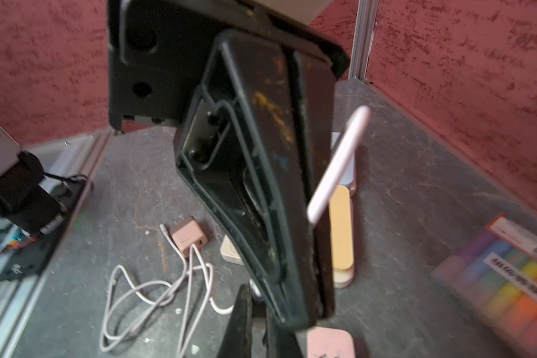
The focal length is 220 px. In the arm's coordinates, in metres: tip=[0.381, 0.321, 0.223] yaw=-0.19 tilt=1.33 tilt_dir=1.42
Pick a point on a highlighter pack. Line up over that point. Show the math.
Highlighter pack: pixel (507, 288)
Going straight down, the gripper lands at: (254, 300)
Error right in the image ≈ 0.256 m
Error up in the image ≈ 0.073 m
Image right, in the arm's axes = (cos(yaw), sin(yaw)) = (cos(-0.19), sin(-0.19)) = (0.982, -0.189)
Image up, in the arm's axes = (-sin(yaw), cos(yaw)) = (0.189, 0.982)
Move = error right × image right + error up × image up = 0.256 × (0.982, -0.189) + 0.073 × (0.189, 0.982) = (0.265, 0.023) m
Target = tip + move = (0.381, 0.321) + (0.265, 0.023) = (0.646, 0.344) m
Length of the move = √(0.265² + 0.023²) = 0.266 m
Lined up already (within 0.02 m)? 0.266 ≥ 0.02, so no
